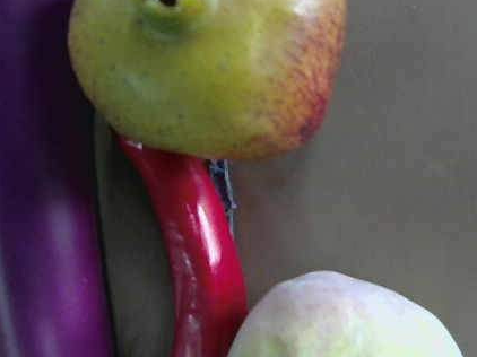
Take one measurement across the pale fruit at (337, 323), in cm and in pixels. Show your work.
Actual span: about 5.8 cm
Edge pixels: (243, 323), (441, 323)
Span in pixels = 441 - 243 = 198 px
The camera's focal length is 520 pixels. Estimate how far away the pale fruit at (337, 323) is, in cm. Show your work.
Depth = focal length * actual span / span in pixels = 520 * 5.8 / 198 = 15.2 cm
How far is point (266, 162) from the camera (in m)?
0.197
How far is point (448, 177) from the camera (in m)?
0.189
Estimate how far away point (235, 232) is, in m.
0.198
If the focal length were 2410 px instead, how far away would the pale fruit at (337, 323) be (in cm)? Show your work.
Depth = focal length * actual span / span in pixels = 2410 * 5.8 / 198 = 70.6 cm
